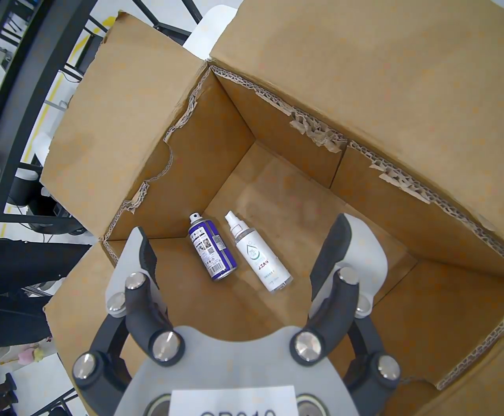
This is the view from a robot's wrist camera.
Planning a pinch grasp on the blue spray can at 213,252: how wide is it?
4.2 cm
Length of the blue spray can at 213,252?
11.6 cm
Tell me the distance between the camera and the white spray bottle at 257,257.
26.4 cm
